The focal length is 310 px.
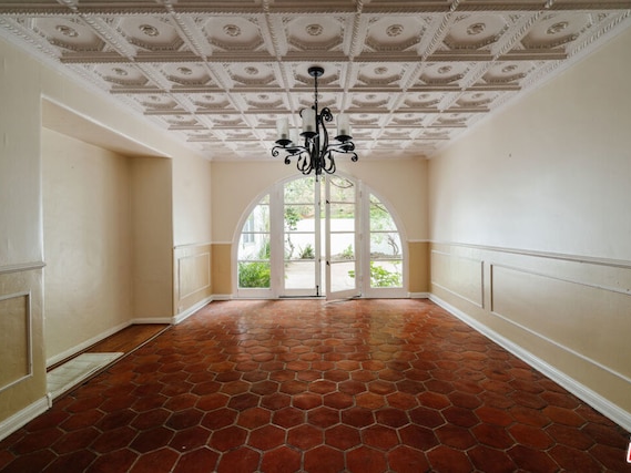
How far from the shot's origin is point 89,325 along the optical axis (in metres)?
3.70

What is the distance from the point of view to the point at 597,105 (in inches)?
86.3

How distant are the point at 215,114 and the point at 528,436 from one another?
13.4 ft

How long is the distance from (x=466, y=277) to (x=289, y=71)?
350 cm

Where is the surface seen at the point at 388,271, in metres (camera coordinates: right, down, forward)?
(1.42, 0.68, 5.85)

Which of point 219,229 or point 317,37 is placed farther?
point 219,229

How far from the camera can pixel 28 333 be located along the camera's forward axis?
2295 mm

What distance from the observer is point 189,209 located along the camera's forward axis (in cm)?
492

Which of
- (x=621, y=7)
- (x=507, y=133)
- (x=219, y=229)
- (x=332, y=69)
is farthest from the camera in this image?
(x=219, y=229)

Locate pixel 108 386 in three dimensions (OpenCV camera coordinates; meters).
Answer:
(-1.80, 1.31, 2.73)

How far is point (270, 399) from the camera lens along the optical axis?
8.02ft

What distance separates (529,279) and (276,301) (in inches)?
156

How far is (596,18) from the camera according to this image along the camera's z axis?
195cm

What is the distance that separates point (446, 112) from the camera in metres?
3.49

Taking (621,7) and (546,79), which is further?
(546,79)

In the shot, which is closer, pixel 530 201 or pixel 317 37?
pixel 317 37

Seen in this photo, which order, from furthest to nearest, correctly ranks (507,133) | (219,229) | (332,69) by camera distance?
(219,229)
(507,133)
(332,69)

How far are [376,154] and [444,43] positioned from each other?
125 inches

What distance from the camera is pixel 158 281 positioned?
443cm

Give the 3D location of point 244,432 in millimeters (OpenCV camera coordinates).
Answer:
(-469, 1307, 2054)

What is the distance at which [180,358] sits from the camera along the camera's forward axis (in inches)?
129

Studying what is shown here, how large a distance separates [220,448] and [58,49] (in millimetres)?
3042

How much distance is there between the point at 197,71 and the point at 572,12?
2800 mm
